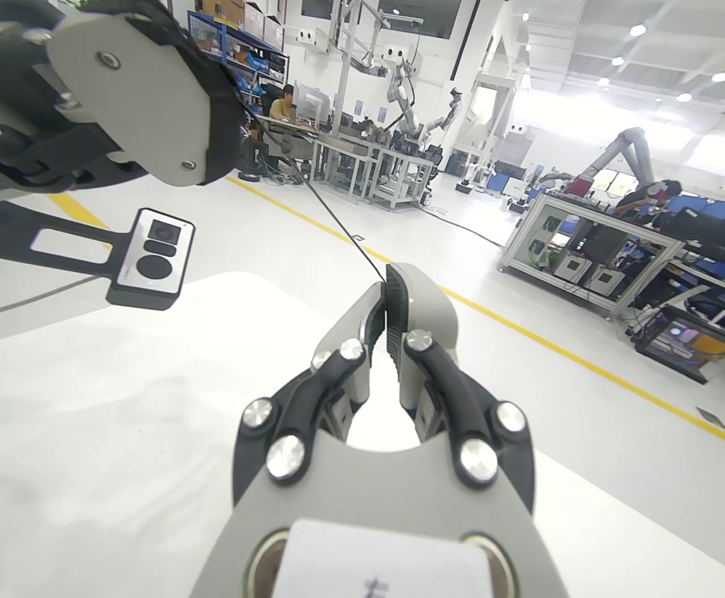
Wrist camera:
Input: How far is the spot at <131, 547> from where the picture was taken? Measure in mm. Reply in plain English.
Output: The distance from the camera to the spot at <131, 547> is 185 millimetres.
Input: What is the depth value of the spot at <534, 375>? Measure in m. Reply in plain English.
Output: Measured from the camera, the spot at <534, 375> is 1.565 metres away.
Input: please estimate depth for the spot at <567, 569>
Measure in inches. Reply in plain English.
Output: The spot at <567, 569> sits 9.9 inches from the camera.
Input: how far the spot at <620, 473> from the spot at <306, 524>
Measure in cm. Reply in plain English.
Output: A straight line from the spot at <620, 473> to the spot at <306, 524> would be 177.9 centimetres long.
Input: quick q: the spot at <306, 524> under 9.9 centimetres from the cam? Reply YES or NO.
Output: YES.
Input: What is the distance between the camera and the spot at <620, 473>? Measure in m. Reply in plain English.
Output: The camera sees the spot at <620, 473> at a depth of 1.159 metres.
